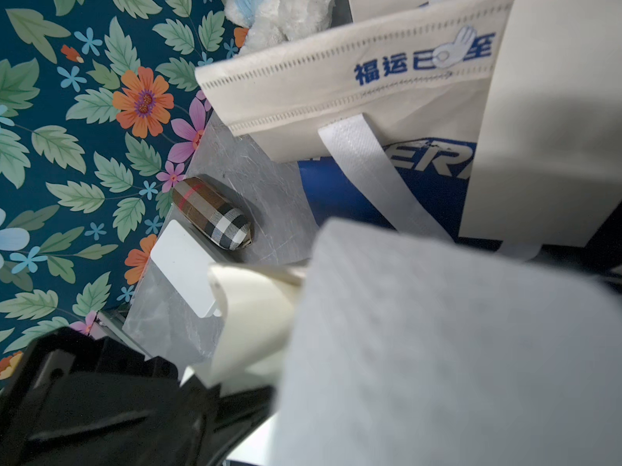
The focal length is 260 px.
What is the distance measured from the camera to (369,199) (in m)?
0.160

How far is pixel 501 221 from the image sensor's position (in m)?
0.155

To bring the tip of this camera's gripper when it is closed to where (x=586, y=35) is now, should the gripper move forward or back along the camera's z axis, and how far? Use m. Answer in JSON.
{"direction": "back", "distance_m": 0.021}

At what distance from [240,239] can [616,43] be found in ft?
1.198

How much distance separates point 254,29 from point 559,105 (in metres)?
0.400

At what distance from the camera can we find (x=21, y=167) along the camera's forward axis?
35.7cm

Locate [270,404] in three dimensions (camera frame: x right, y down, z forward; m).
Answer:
(-0.014, 0.057, 0.096)

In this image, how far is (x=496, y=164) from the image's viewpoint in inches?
4.98

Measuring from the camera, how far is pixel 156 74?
1.465 ft

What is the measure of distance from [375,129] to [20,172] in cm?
47.5

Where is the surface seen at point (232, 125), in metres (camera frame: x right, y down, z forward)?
(-0.039, -0.051, 0.132)

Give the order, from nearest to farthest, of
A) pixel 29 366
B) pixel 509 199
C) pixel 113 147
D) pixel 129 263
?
pixel 29 366, pixel 509 199, pixel 113 147, pixel 129 263

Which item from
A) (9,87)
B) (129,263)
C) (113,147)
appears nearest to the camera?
(9,87)

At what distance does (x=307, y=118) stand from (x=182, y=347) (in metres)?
0.412

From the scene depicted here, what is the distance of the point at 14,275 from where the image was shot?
38.9cm

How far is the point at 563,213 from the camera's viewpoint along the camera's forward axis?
0.131 metres

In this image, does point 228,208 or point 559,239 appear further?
point 228,208

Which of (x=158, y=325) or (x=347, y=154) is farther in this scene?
(x=158, y=325)

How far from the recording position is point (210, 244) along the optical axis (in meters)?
0.399

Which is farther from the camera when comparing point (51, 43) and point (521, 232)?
point (51, 43)

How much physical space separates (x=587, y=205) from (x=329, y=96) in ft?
0.432

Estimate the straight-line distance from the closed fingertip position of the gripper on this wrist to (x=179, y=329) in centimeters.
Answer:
40.1

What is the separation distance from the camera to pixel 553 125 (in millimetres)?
100

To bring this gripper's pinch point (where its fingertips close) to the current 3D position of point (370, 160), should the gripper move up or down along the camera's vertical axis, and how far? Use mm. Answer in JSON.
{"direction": "up", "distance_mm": 85}

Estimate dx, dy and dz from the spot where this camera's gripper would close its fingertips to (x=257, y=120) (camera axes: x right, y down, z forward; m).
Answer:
(-0.030, -0.101, 0.033)

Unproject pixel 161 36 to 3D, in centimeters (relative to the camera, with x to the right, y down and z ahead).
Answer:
(-24.6, -30.4, 43.2)

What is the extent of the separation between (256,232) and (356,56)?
0.325 metres
